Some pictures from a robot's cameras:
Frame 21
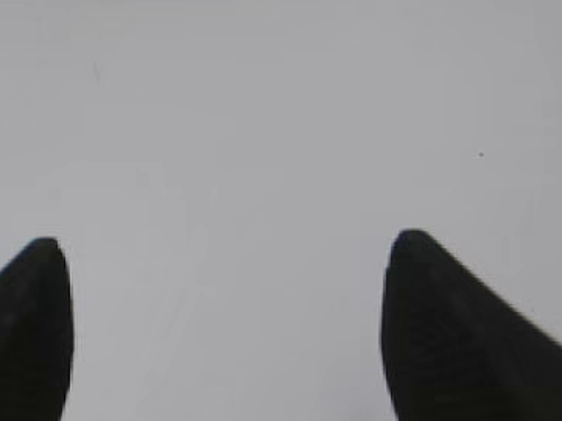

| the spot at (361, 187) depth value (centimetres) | 40.0 |
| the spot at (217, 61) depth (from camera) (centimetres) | 44.4 |
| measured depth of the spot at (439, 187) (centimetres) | 40.1 |
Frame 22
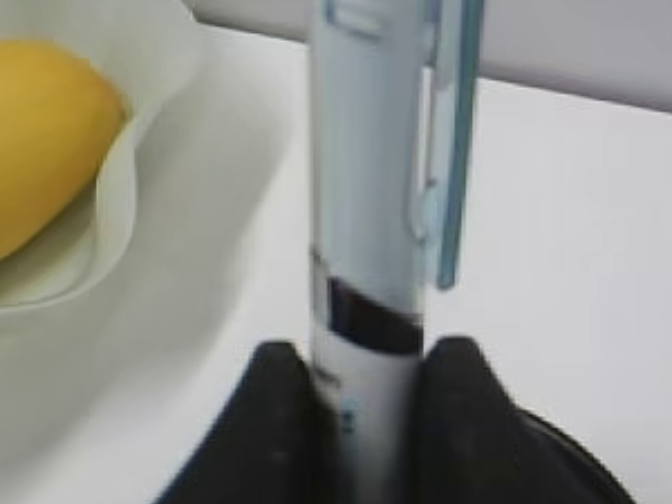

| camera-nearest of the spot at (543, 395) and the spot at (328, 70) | spot at (328, 70) |
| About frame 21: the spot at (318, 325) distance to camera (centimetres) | 36.0 |
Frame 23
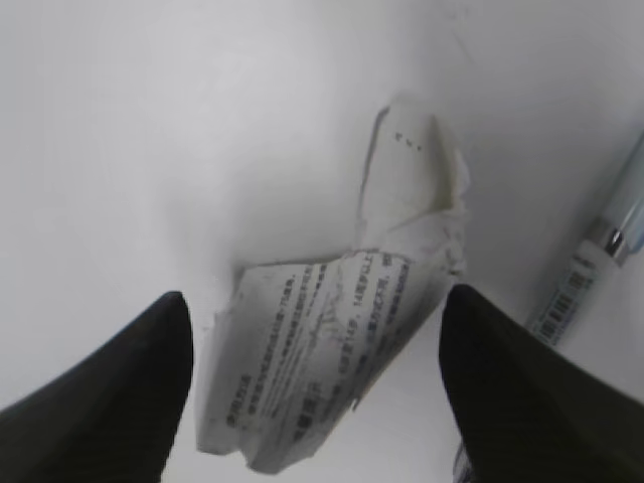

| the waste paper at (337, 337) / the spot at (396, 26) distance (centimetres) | 7.5 |
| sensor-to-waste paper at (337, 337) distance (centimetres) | 10.7 |
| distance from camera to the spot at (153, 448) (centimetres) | 9.6 |
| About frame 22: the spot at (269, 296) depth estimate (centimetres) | 30.5 |
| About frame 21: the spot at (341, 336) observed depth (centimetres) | 35.7 |
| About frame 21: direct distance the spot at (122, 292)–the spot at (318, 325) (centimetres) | 9.4 |
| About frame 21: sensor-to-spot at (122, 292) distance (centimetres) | 36.6 |
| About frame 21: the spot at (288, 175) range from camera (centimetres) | 40.3 |
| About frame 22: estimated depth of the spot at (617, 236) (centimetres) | 29.2 |
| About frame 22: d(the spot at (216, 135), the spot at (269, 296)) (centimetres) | 6.4 |
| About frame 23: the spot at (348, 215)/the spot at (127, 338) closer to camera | spot at (127, 338) |
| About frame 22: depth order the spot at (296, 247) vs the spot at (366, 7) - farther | spot at (296, 247) |
